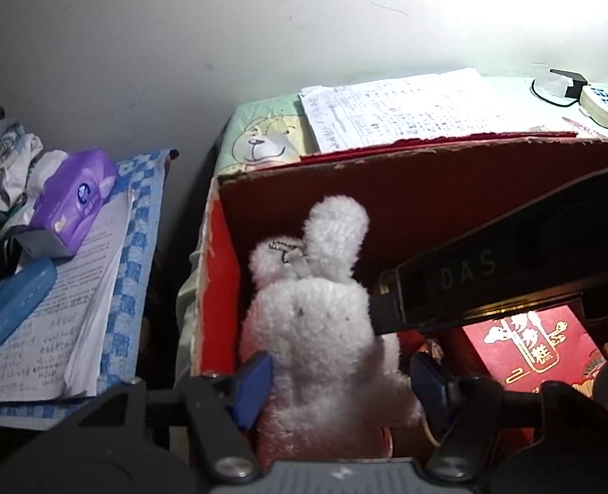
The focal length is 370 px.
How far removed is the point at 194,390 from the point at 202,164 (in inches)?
23.79

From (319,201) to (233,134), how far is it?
0.333 m

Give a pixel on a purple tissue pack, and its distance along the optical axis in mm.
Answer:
[69,200], 396 mm

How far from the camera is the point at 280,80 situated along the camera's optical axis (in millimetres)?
544

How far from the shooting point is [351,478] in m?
0.055

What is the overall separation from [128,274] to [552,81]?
677mm

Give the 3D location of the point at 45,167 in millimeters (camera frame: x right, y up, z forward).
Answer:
(-366, 115, 420)

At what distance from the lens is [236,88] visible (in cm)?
54.9

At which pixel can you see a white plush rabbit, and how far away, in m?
(318,326), 0.152 m

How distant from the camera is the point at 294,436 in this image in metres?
0.144

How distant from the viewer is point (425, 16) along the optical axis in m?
0.466

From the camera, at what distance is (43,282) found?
37.0cm

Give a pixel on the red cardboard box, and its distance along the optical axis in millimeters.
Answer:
[433,156], 197 millimeters

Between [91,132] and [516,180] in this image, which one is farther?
[91,132]

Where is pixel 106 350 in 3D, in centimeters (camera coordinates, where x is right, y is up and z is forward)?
(-19.0, -9.4, 30.7)

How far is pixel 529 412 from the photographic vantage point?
0.076 meters

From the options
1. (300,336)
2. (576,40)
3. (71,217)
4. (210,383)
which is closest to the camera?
(210,383)

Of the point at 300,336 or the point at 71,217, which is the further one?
the point at 71,217

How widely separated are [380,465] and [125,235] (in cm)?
42.1

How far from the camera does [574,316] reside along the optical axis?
0.191m
